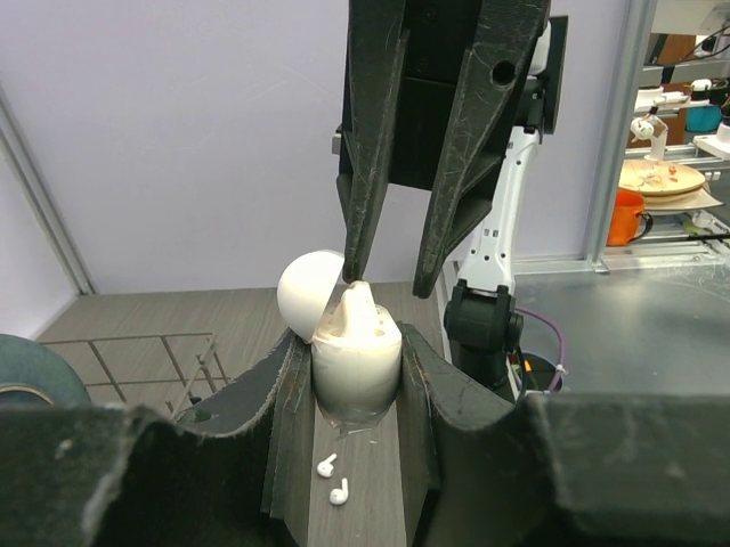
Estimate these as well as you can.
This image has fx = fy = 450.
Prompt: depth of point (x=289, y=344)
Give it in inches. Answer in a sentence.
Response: In camera coordinates, point (x=289, y=344) has a depth of 4.6 inches.

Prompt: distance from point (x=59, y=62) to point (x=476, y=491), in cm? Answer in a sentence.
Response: The straight-line distance between point (x=59, y=62) and point (x=476, y=491) is 90.4 centimetres.

